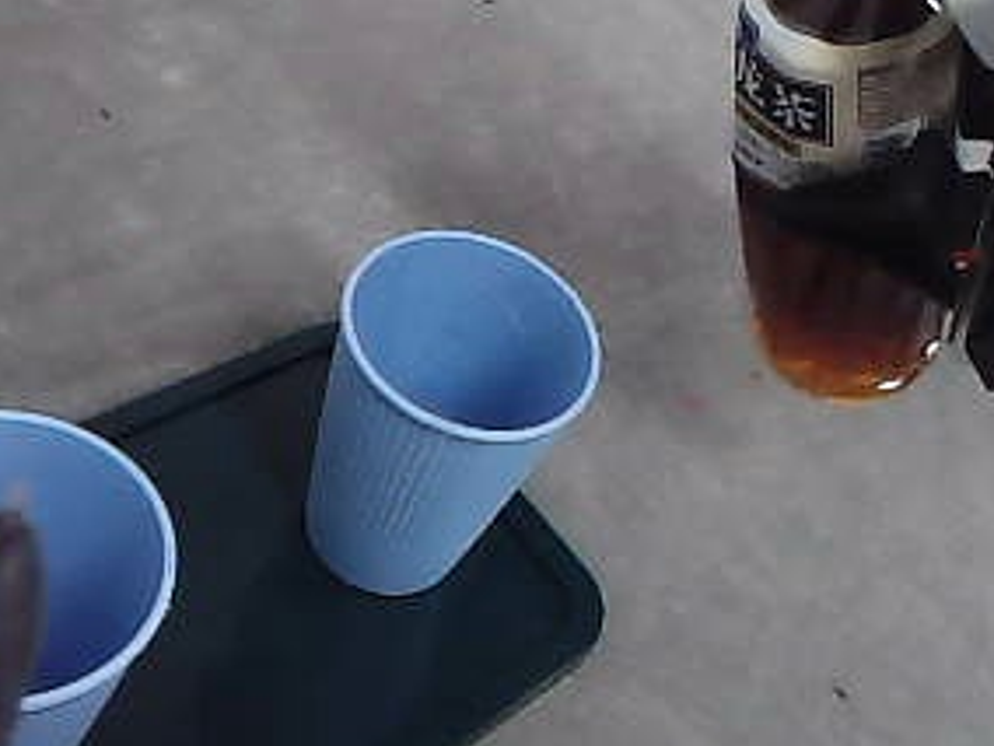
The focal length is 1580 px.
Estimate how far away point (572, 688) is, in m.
0.56
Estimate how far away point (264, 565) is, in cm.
54.3
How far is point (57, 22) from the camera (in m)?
0.70
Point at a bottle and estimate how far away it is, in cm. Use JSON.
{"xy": [845, 43], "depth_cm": 46.8}
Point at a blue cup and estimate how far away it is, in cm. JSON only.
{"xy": [463, 365], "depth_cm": 55.5}
